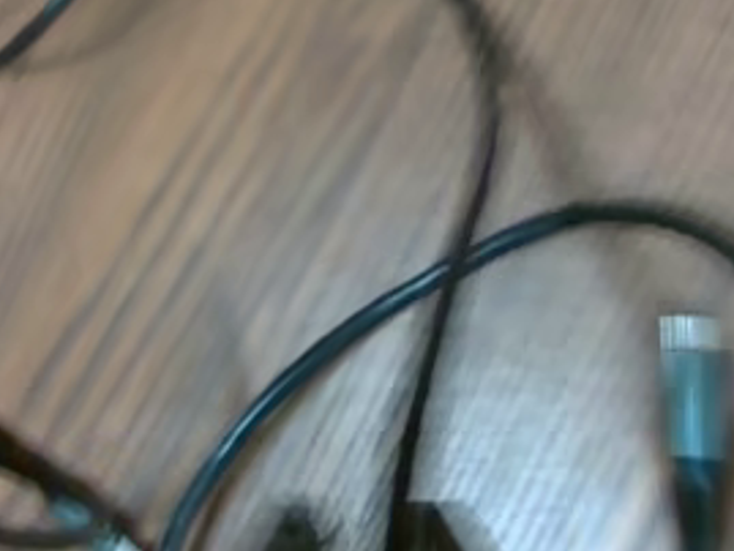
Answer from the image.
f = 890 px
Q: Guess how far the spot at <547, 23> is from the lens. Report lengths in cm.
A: 20.0
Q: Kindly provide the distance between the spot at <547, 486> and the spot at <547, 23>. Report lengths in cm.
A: 10.3
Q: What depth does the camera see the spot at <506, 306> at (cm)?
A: 19.6
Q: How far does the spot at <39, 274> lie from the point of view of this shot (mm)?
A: 251
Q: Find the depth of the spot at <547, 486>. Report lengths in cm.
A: 18.8
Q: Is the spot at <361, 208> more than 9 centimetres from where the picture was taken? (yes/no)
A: Yes
